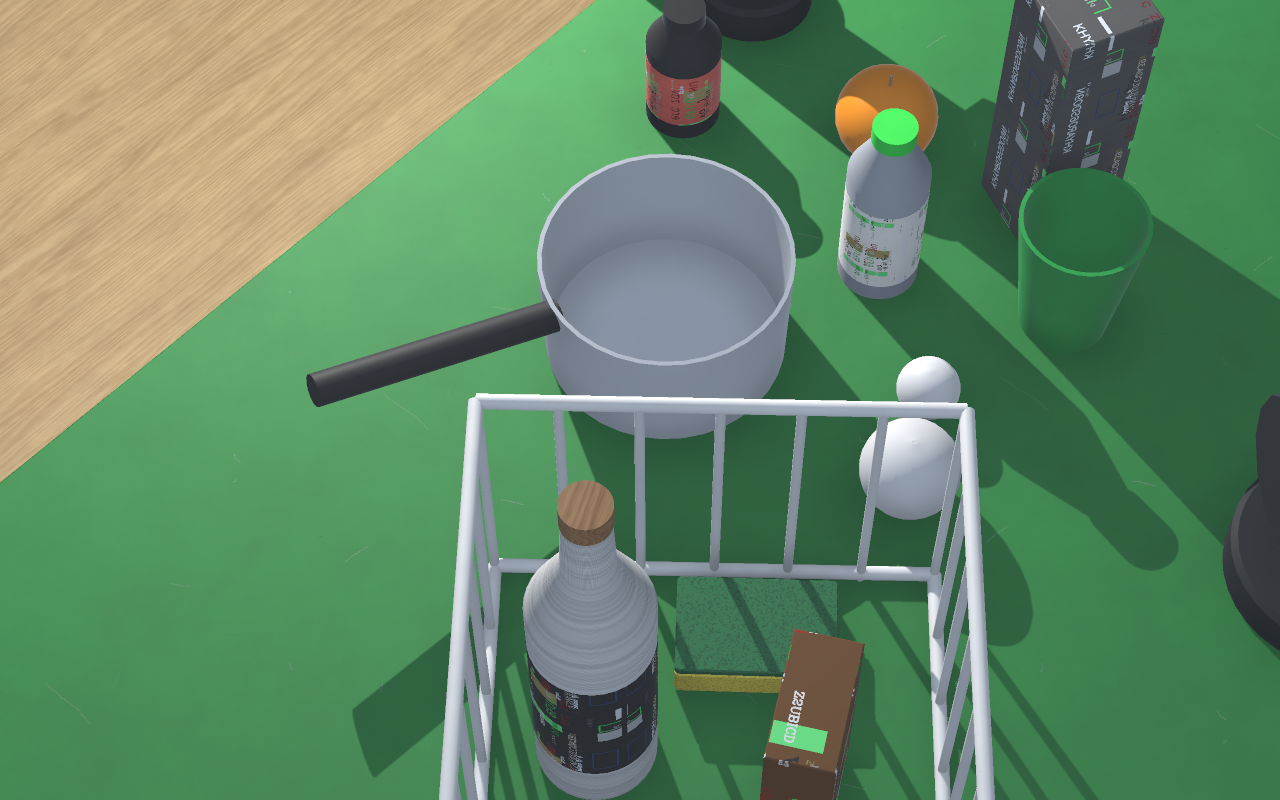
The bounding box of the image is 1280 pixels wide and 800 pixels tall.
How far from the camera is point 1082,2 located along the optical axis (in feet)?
5.232

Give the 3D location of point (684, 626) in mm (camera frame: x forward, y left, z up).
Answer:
(1578, -28, -142)

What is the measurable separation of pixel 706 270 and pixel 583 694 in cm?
42.8

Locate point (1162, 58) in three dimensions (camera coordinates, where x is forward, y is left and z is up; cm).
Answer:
(185.8, -38.6, 25.2)

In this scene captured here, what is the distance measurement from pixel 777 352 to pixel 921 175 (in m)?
0.151

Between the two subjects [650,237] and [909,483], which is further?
[650,237]

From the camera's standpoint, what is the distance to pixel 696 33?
1.746m

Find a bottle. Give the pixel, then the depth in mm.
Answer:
(683,70), 1756 mm

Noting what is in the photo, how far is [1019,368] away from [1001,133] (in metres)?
0.163

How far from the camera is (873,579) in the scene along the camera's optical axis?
1.623m

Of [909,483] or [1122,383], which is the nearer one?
[909,483]

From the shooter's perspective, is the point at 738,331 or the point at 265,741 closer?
the point at 265,741

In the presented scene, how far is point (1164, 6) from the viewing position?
1.885m

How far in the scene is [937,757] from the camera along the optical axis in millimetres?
1553

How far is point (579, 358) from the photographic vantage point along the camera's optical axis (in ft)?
5.378

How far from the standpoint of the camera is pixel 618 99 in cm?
184.0

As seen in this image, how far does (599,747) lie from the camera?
1483 mm

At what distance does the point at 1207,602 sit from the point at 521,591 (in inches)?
17.42
